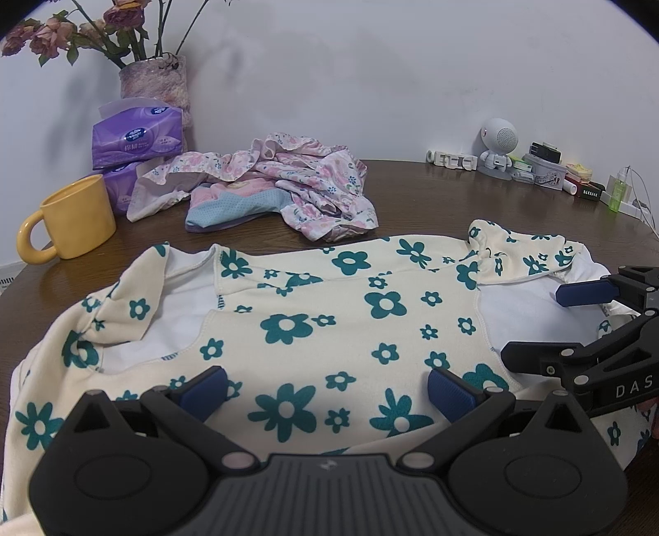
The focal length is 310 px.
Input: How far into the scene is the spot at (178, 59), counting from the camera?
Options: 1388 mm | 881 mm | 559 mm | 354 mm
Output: 354 mm
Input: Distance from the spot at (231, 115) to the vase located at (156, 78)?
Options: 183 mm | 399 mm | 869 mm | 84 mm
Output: 183 mm
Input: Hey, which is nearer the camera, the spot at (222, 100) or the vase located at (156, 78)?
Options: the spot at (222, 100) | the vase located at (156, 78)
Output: the vase located at (156, 78)
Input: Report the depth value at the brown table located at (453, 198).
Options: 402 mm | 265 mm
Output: 402 mm
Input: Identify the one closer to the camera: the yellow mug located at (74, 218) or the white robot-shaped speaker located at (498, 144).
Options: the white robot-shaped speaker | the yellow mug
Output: the yellow mug
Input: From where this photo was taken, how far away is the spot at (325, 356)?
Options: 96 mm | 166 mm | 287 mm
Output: 166 mm
